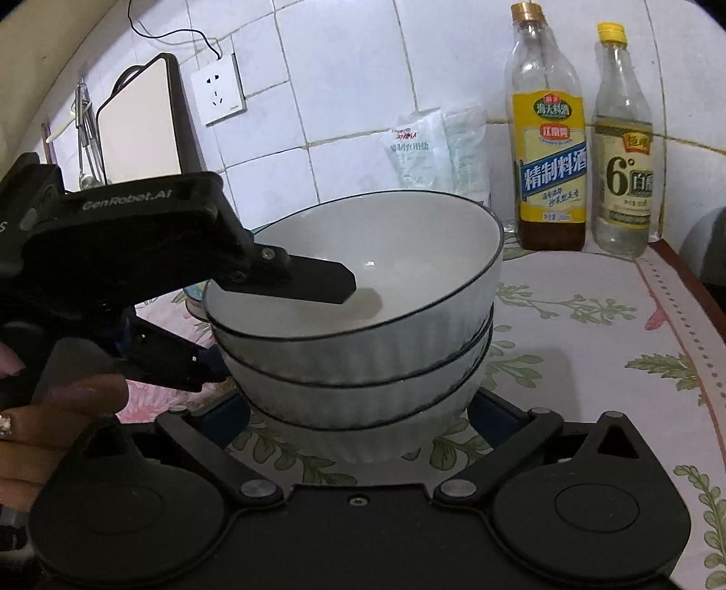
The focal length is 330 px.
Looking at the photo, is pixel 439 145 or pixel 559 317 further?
pixel 439 145

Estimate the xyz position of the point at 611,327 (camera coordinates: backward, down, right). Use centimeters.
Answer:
(-19.6, 0.8, 18.6)

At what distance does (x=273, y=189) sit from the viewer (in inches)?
18.03

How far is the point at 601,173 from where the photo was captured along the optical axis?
0.255 m

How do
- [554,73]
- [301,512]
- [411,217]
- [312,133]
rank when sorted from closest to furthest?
[301,512] → [411,217] → [554,73] → [312,133]

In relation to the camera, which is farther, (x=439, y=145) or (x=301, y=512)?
(x=439, y=145)

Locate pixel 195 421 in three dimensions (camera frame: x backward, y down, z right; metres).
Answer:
(-0.091, 0.032, -0.049)

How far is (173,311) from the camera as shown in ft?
1.184

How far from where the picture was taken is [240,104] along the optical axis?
38.5 centimetres

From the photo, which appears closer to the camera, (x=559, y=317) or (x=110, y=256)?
(x=110, y=256)

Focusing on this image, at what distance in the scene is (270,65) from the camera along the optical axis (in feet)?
1.132

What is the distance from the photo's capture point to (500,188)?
0.336m

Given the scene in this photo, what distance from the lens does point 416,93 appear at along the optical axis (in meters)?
0.319

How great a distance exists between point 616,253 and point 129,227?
39.2 cm

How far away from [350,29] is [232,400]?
1.343ft

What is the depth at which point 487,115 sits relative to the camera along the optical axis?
301mm

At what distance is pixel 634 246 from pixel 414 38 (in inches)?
12.87

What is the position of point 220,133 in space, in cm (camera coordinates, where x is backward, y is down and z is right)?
(-42.9, -27.7, -20.7)

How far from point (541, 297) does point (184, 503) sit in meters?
0.270

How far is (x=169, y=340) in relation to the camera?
17.4 cm

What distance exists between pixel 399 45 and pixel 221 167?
322 mm

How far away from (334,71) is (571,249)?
1.113 feet

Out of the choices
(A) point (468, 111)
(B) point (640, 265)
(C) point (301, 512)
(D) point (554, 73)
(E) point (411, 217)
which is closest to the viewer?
(C) point (301, 512)
